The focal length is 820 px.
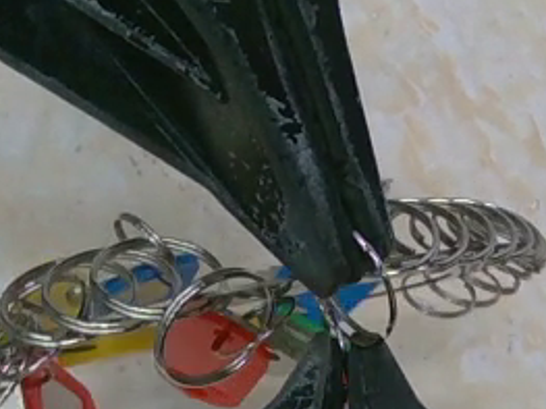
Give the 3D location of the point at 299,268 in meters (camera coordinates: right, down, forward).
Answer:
(0.005, 0.010, 0.129)

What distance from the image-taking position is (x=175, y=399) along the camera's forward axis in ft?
0.867

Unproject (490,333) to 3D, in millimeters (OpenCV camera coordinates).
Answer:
(83, 49, 301)

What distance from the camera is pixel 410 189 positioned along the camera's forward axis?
12.31 inches

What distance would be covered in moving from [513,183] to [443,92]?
0.048 meters

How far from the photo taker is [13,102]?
0.933 ft

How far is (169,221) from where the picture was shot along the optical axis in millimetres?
283

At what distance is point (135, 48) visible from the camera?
0.447 feet

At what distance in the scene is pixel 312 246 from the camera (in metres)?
0.123

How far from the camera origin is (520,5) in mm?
360

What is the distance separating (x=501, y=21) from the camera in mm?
353

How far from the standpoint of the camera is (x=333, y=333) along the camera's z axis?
142mm

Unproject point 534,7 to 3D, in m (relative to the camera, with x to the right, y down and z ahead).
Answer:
(0.119, -0.090, 0.362)

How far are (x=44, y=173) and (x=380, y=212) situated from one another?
178 millimetres
